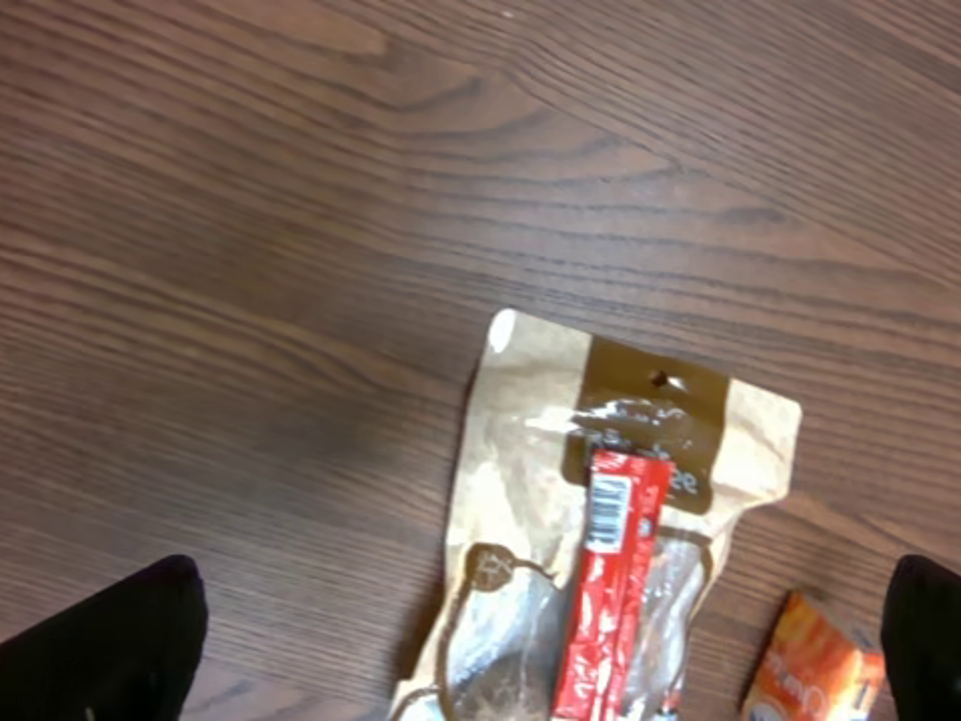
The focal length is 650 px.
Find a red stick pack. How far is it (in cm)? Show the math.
Position in the image: (631, 477)
Endpoints: (579, 584), (642, 594)
Apparent size = sqrt((642 - 579)^2 + (594 - 584)^2) = 64 px
True size: about 2.7 cm
Depth = focal length * true size / apparent size = 650 * 2.7 / 64 = 27.4 cm
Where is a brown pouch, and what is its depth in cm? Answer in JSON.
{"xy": [577, 393], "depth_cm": 27.8}
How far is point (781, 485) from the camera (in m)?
0.303
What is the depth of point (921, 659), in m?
0.078
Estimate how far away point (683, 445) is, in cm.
28.6
